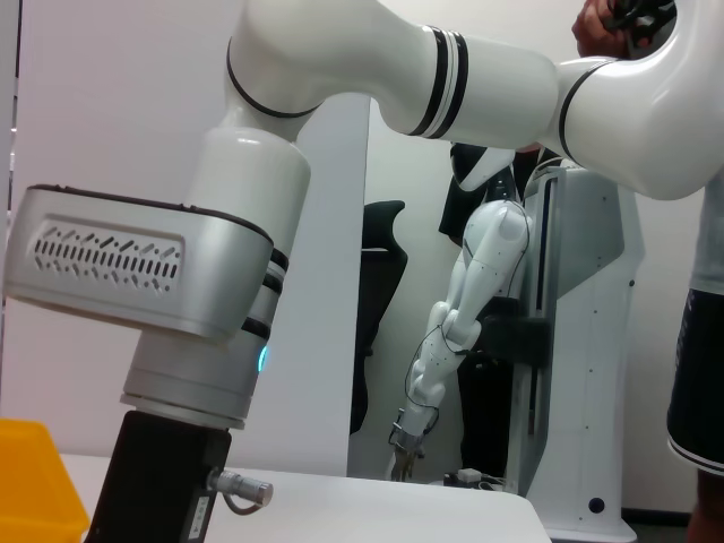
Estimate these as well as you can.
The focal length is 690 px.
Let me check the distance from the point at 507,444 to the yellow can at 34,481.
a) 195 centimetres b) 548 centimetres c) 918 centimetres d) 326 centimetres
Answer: a
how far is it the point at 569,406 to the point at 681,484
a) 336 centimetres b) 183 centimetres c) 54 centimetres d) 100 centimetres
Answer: d
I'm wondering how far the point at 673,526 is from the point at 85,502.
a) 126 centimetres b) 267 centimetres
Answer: b
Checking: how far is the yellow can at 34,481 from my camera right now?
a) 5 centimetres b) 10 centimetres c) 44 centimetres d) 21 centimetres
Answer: c
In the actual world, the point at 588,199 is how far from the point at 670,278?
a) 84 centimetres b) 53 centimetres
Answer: a
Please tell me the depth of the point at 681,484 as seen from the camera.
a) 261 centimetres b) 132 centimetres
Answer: a
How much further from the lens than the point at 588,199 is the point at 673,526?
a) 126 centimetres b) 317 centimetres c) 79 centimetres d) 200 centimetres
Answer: c
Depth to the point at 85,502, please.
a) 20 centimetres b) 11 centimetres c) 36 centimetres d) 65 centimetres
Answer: d
